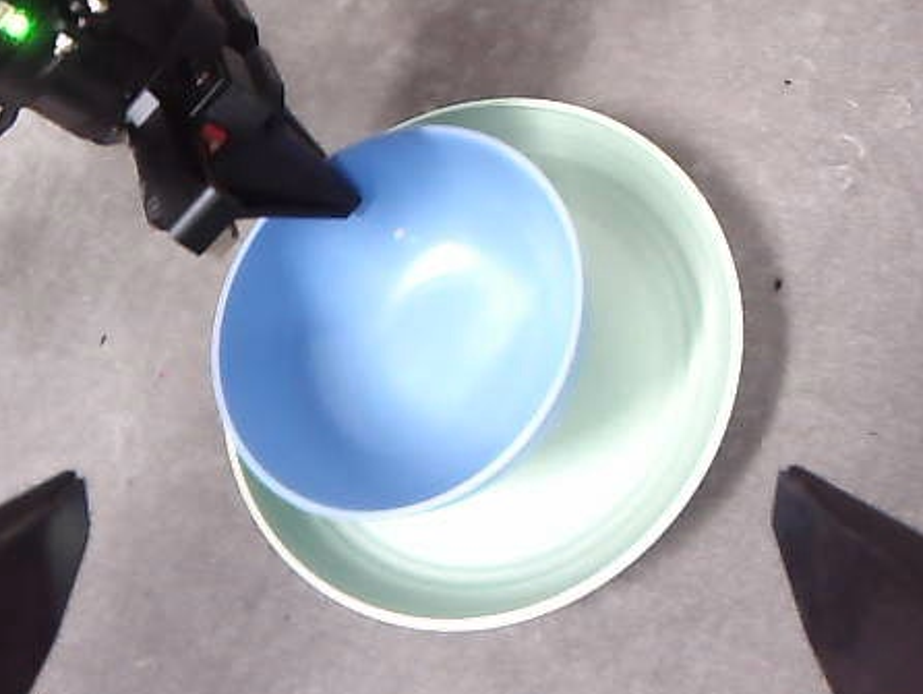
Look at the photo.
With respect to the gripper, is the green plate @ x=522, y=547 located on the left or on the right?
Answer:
right
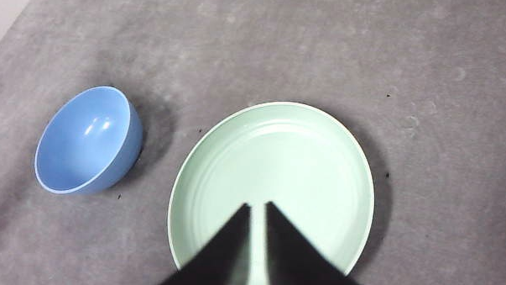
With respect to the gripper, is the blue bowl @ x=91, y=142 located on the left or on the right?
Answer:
left
